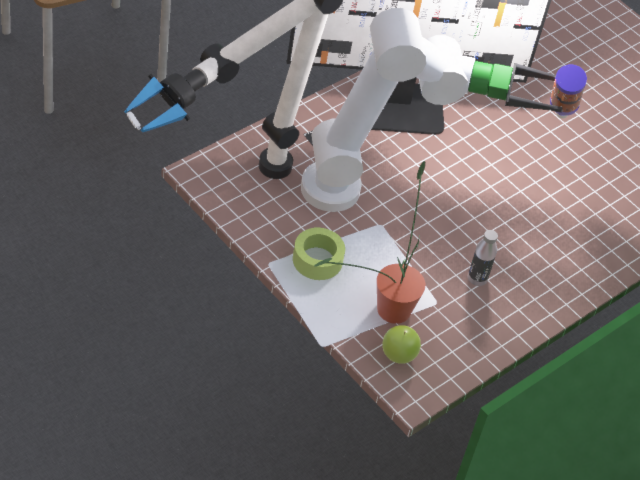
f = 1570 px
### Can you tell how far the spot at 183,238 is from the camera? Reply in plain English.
The camera is 4.62 m from the spot at 183,238.

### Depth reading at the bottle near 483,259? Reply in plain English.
It's 3.50 m away.

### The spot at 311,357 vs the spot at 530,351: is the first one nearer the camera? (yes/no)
no

